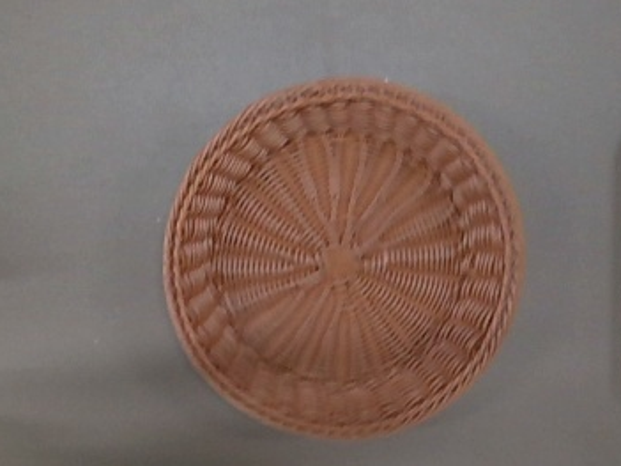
the basket width:
29.0 centimeters
the basket distance from lens:
60.0 centimeters
